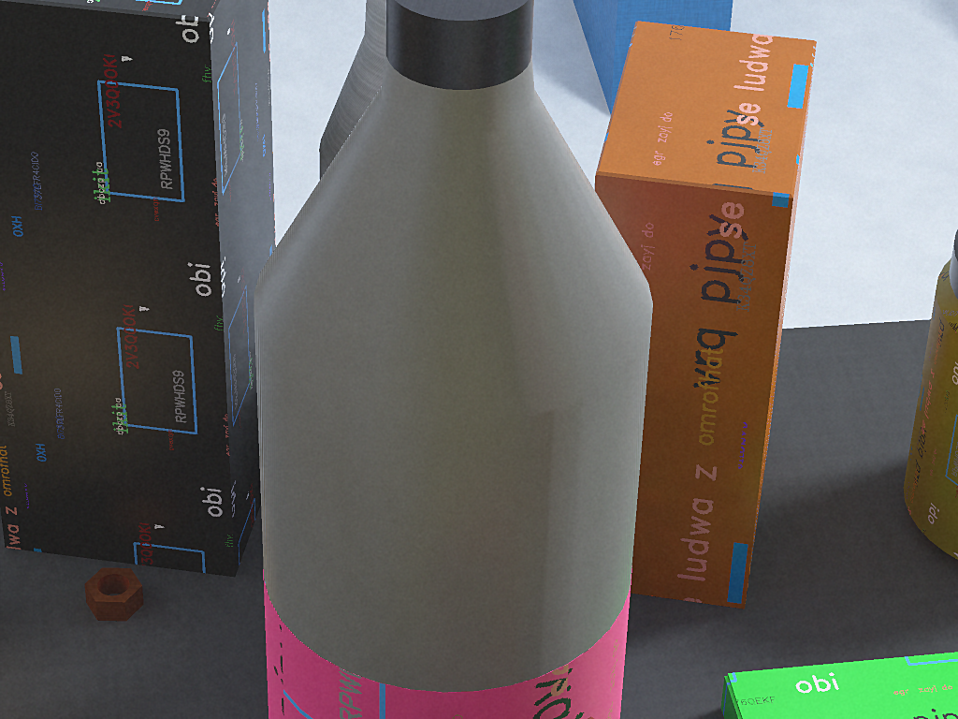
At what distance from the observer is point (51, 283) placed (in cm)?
76.7

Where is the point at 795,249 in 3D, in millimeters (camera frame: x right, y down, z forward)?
(303, -105, 2430)

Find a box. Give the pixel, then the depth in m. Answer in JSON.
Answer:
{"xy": [709, 282], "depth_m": 0.747}

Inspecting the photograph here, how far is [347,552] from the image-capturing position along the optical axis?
55.4 cm

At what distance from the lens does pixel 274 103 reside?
2617 millimetres

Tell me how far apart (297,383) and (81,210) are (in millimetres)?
231

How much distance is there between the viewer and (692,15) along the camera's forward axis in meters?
2.549

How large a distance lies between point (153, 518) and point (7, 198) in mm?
125

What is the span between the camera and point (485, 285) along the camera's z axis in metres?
0.520

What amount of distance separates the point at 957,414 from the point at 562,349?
0.311 m

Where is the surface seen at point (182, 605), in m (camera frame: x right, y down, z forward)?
(-0.095, 0.079, 0.818)

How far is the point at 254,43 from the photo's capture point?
0.763m

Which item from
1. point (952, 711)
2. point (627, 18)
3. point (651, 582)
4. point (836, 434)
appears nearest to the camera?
point (952, 711)

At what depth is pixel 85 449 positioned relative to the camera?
0.805 metres

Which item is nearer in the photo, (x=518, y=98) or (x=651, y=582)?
(x=518, y=98)

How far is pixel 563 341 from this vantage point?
0.529 metres

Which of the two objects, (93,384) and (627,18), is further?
(627,18)

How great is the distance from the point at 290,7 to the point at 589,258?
2281mm
